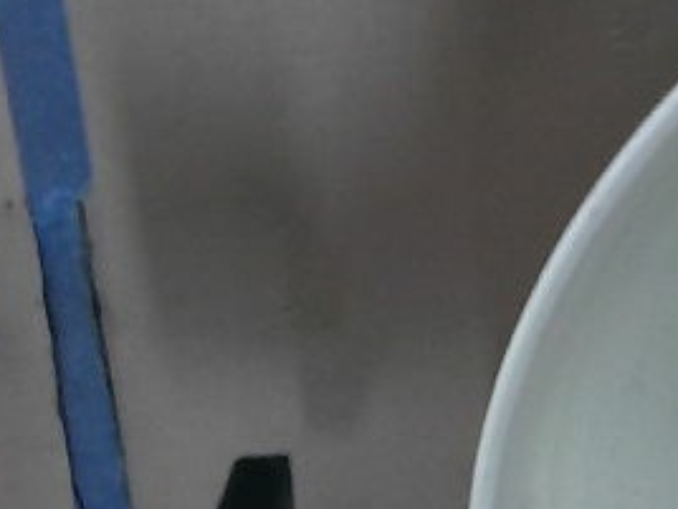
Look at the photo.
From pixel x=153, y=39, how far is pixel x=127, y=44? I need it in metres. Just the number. 0.004
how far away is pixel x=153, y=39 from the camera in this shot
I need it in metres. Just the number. 0.164
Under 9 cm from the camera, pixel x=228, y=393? No.
